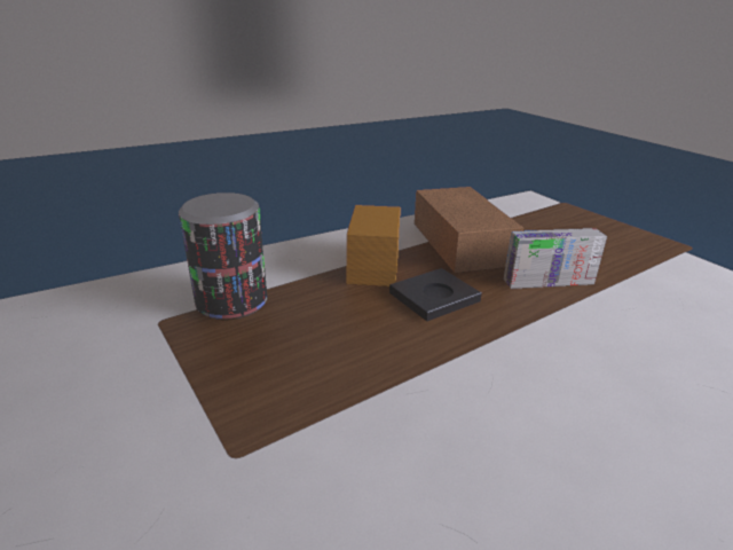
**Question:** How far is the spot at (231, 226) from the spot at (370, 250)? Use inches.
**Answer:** 6

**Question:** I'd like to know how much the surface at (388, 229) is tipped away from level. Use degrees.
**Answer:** 0

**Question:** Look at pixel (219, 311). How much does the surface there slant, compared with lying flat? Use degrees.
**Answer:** 90

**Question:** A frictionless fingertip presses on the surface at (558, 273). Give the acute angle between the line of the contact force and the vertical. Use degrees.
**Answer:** 90

